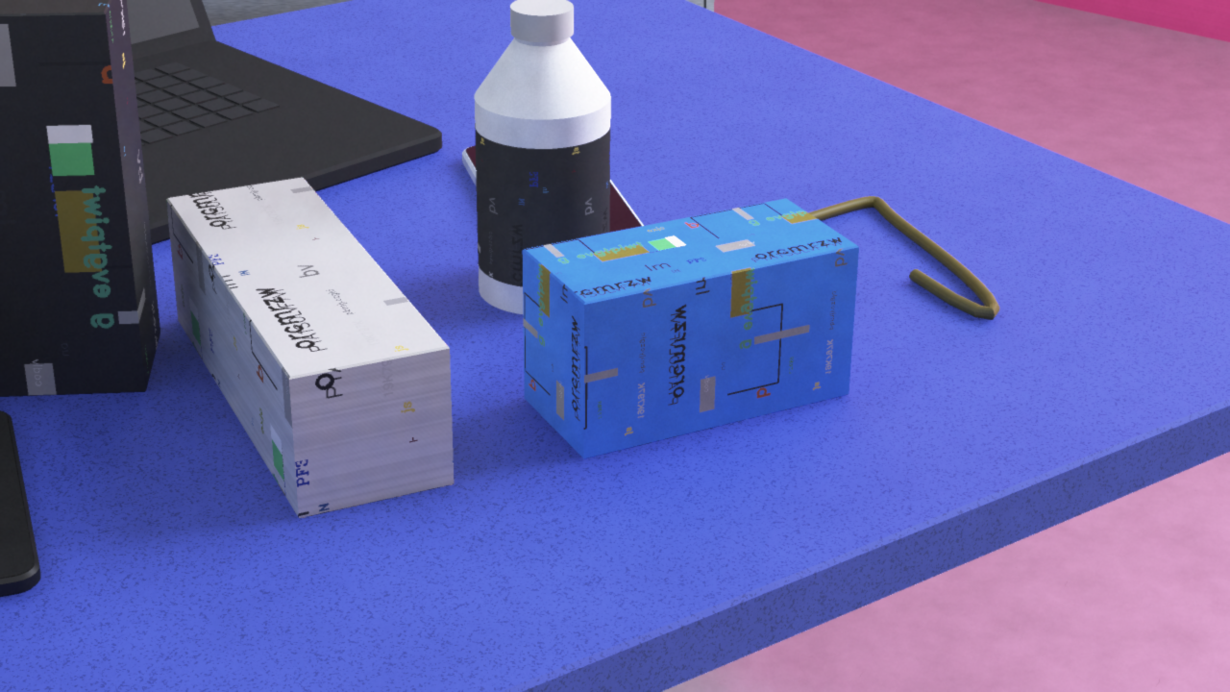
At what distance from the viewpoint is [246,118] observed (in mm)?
1197

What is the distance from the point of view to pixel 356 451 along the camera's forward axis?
0.814 meters

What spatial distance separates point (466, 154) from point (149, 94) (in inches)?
8.50

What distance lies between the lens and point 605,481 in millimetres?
846

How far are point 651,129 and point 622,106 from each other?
1.73 inches

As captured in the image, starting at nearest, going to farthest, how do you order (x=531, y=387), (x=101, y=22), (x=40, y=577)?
(x=40, y=577)
(x=101, y=22)
(x=531, y=387)

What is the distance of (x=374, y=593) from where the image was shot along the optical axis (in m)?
0.769

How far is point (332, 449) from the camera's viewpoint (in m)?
0.809

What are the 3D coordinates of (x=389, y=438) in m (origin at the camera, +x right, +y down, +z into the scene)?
(-0.092, 0.038, 0.818)

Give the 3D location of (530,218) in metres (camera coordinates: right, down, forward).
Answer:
(-0.040, -0.061, 0.965)

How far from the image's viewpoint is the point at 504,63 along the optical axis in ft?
3.131

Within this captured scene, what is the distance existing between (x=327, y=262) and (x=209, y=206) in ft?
0.293

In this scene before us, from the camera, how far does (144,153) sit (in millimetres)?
1145

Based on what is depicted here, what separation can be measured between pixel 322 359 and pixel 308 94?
469mm

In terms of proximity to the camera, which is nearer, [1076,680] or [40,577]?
[40,577]

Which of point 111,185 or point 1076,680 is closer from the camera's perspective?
point 111,185

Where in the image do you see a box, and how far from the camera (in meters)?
(311, 346), 0.811 meters

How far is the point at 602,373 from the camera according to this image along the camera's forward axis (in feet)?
2.779
